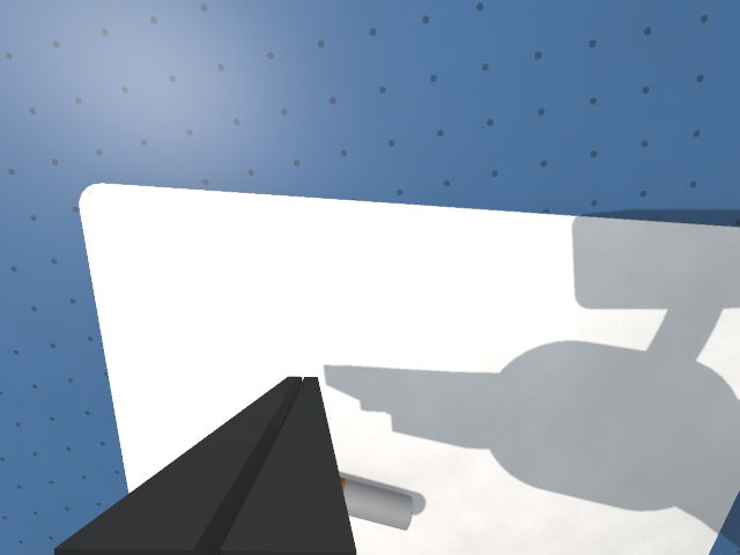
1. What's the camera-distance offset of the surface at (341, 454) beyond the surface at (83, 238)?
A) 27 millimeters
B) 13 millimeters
A)
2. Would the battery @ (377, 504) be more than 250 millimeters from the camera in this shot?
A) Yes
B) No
B)
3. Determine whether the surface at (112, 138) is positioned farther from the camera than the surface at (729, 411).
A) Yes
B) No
B)
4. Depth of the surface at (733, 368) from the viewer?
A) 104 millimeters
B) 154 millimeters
B)
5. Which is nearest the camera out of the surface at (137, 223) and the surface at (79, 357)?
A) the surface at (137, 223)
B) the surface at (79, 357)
A)
